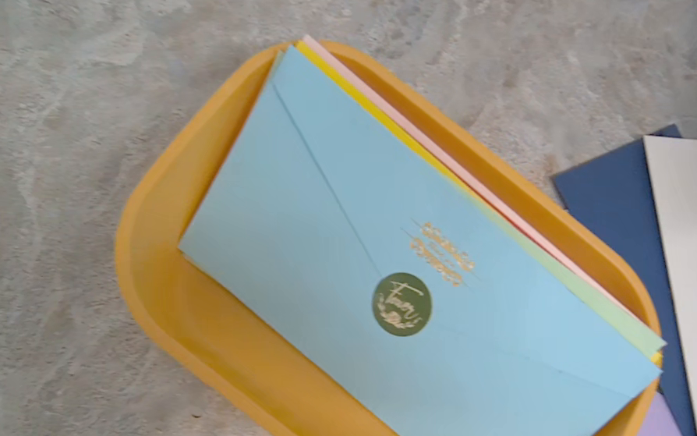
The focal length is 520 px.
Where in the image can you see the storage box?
(164, 291)

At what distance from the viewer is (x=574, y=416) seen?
24.1 centimetres

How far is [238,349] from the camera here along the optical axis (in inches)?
10.91

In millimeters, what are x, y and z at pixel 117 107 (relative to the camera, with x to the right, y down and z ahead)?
(-127, -53, 314)

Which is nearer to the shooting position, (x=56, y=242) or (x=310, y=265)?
(x=310, y=265)

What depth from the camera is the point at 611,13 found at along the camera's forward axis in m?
0.39

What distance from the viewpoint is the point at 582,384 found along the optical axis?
23.8 centimetres

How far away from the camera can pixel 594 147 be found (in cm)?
34.8

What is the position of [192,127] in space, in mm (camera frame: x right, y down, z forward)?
(-67, -34, 243)

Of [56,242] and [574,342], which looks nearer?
[574,342]

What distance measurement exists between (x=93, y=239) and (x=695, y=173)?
37.7cm

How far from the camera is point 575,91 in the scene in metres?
0.36

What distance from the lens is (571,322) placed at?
0.776ft

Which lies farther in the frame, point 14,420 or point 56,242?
point 56,242

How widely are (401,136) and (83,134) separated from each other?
0.582ft

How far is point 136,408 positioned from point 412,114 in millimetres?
197

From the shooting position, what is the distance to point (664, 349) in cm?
30.7

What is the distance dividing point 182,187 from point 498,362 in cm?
17.0
